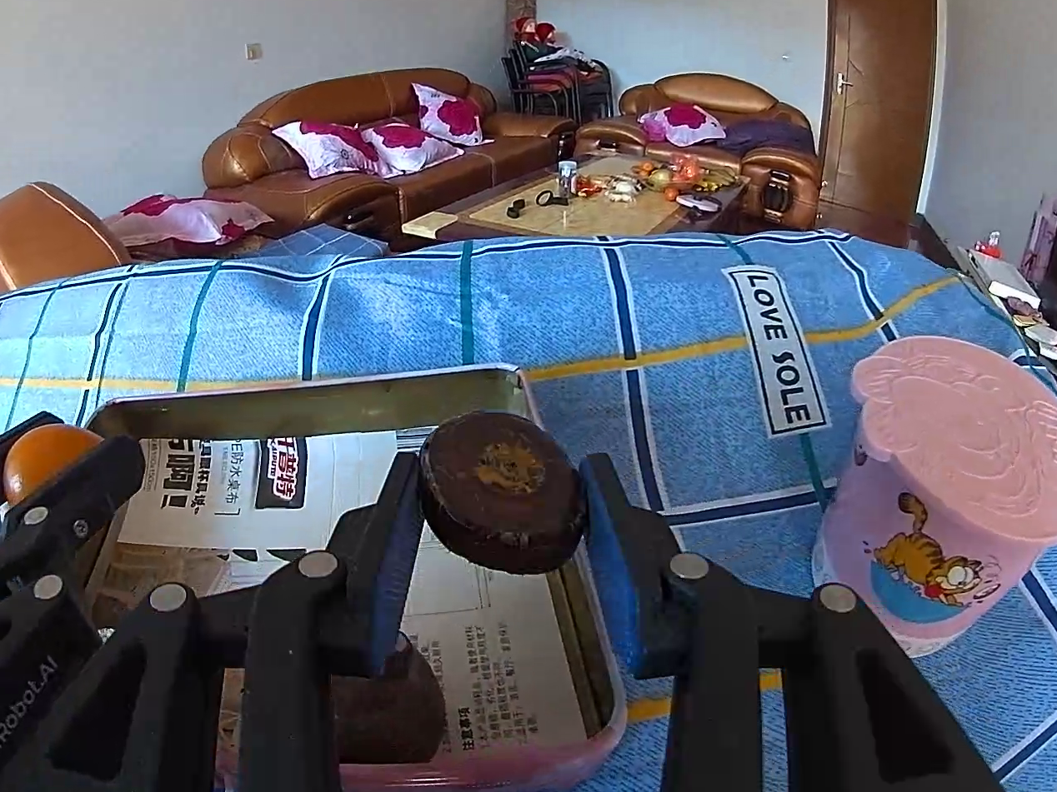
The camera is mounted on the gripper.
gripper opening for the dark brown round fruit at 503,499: 3.5 cm
